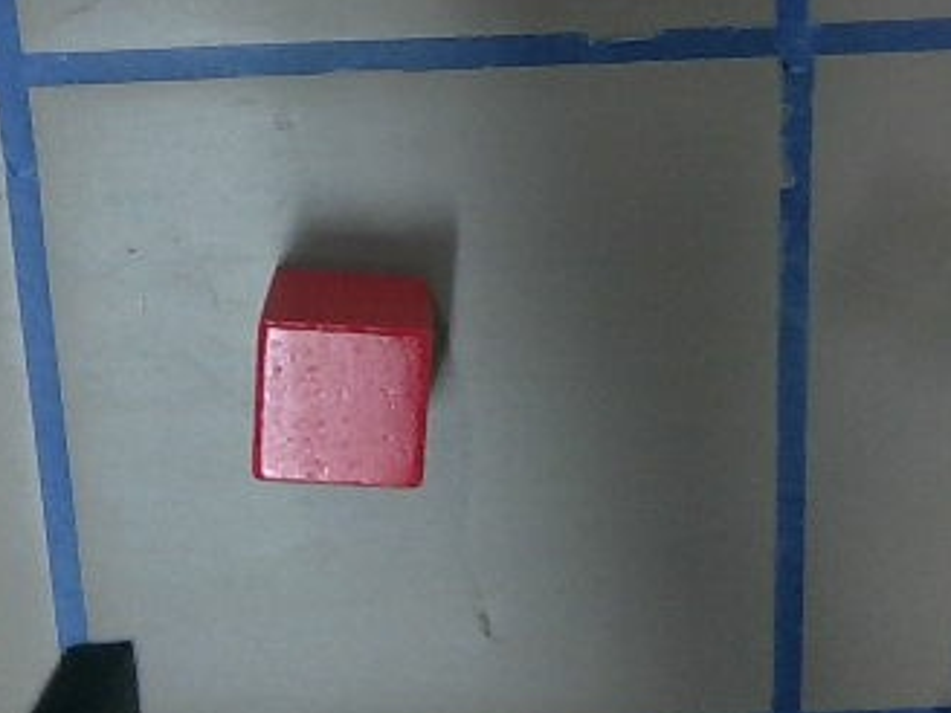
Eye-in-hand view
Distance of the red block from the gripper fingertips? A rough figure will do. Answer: 0.22 metres
